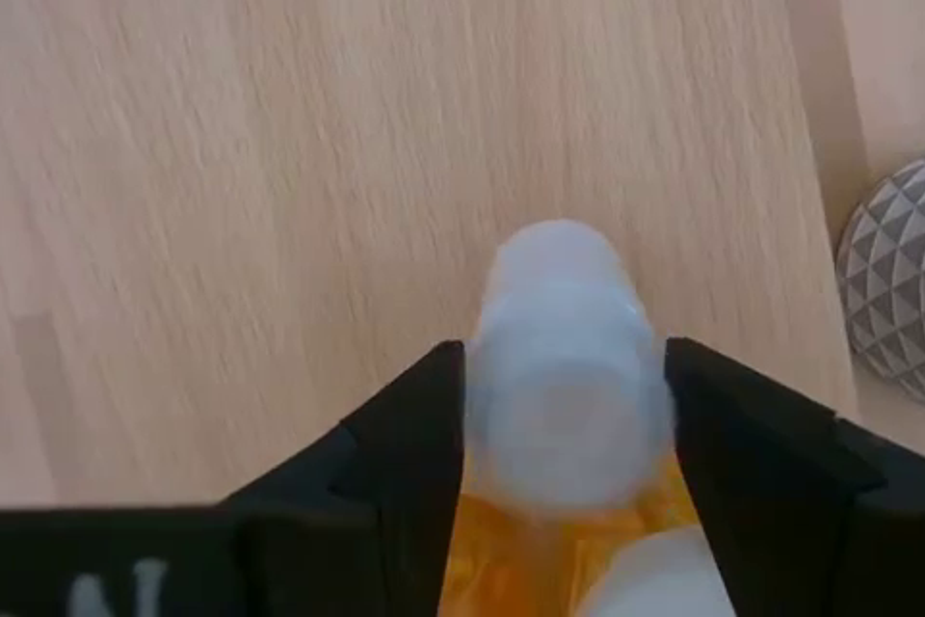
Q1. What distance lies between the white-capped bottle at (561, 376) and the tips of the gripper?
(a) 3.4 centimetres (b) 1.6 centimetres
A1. b

